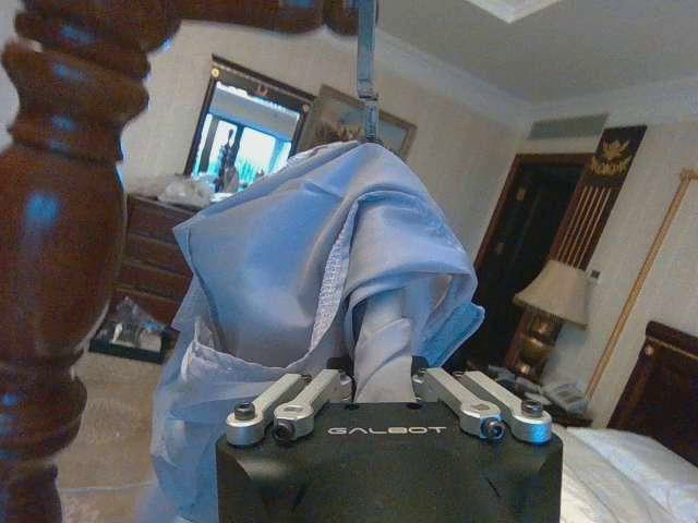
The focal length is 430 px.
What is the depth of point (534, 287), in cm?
257.5
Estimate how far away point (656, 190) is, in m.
2.422
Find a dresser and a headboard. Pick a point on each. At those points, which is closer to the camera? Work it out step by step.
Dresser: at (154, 278), depth ≈ 273.0 cm
Headboard: at (658, 405), depth ≈ 204.6 cm
Comparison: 204.6 < 273.0
Closer: headboard
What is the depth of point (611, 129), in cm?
279.9
